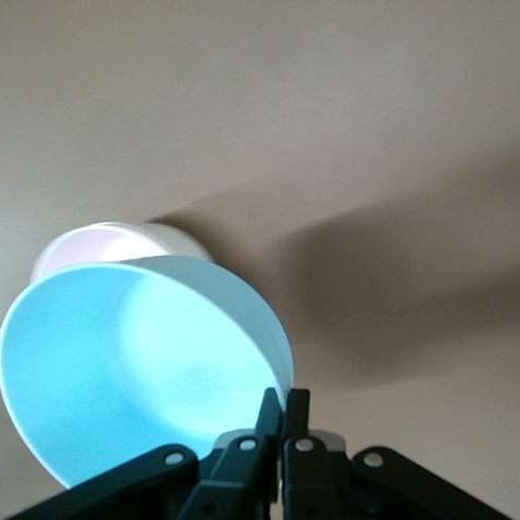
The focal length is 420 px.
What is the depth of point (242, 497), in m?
0.090
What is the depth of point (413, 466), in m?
0.107
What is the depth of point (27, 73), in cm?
30.3
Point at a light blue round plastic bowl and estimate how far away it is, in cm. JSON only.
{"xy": [127, 358], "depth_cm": 19.5}
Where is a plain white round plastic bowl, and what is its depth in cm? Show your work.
Location: (105, 241)
Endpoints: (40, 254), (192, 237)
Size in pixels = sqrt((192 - 40)**2 + (254 - 237)**2) = 153 px
Actual size ~ 10.1 cm
Distance from the camera = focal length * actual size / size in pixels = 420 * 10.1 / 153 = 27.7 cm
